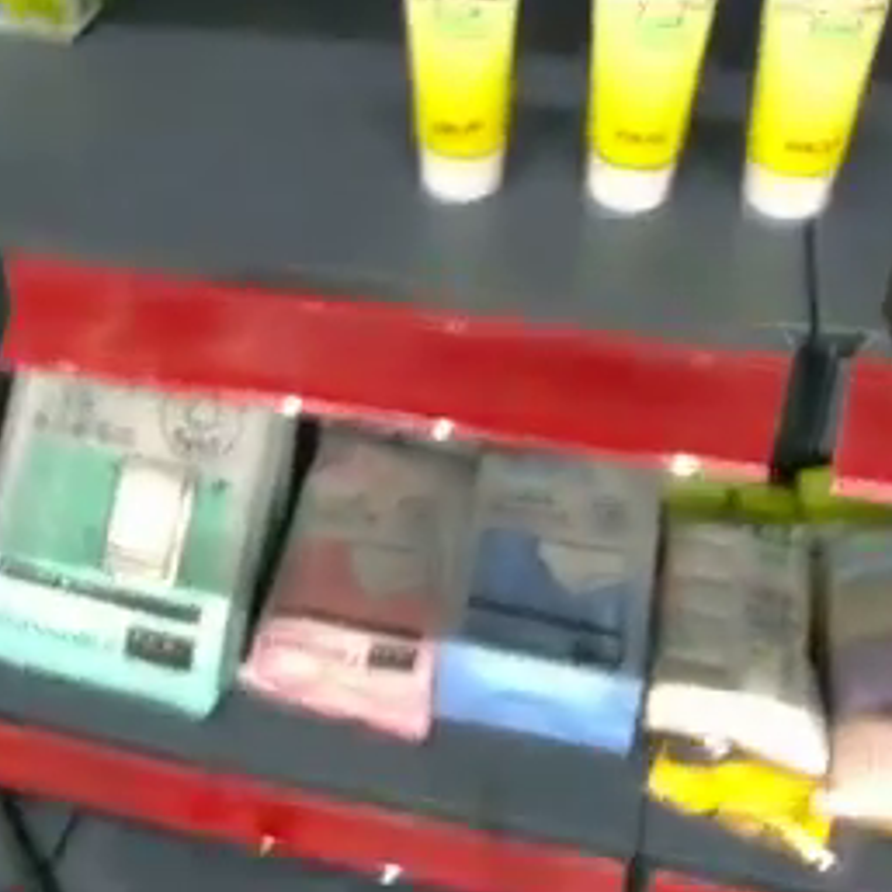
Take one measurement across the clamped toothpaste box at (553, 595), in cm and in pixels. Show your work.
True size ≈ 10.8 cm
Endpoints: (471, 580), (652, 615)
Apparent size = √((652 − 471)² + (615 − 580)²) = 184 px
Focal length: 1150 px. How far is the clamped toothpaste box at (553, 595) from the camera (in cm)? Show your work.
Depth = focal length × true size ÷ apparent size = 1150 × 10.8 ÷ 184 = 67.5 cm
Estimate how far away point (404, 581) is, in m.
0.71
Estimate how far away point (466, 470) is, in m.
0.77
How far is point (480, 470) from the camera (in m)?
0.77
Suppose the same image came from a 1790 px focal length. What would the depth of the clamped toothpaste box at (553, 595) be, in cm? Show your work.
Depth = focal length × true size ÷ apparent size = 1790 × 10.8 ÷ 184 = 105.1 cm
